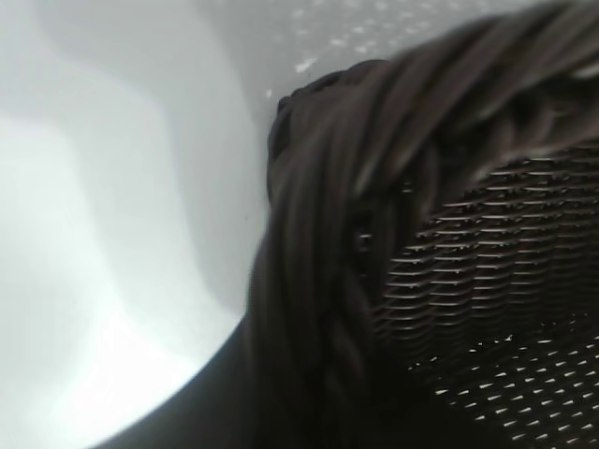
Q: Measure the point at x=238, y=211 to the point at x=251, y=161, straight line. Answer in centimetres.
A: 2.1
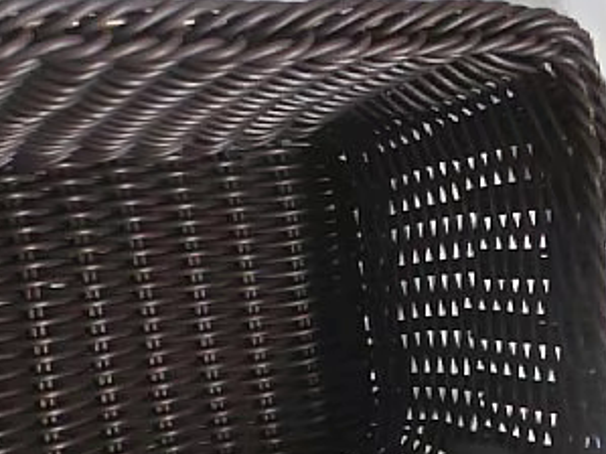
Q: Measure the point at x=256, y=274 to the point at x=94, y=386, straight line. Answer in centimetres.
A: 7.2
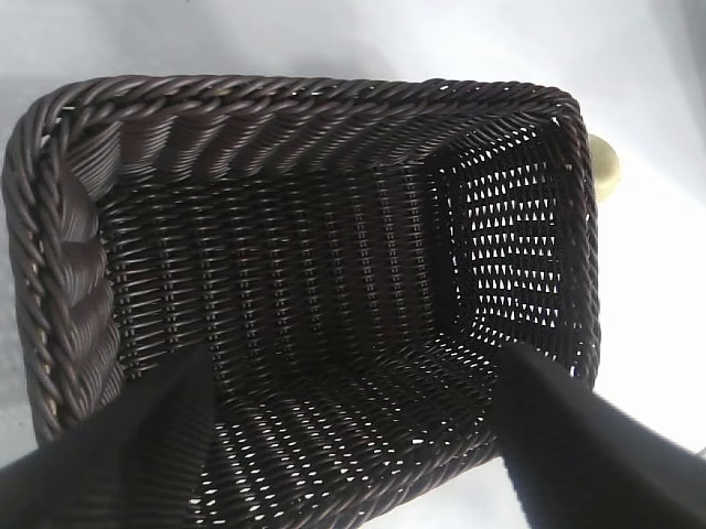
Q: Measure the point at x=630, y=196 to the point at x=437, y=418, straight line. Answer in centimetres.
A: 33.5
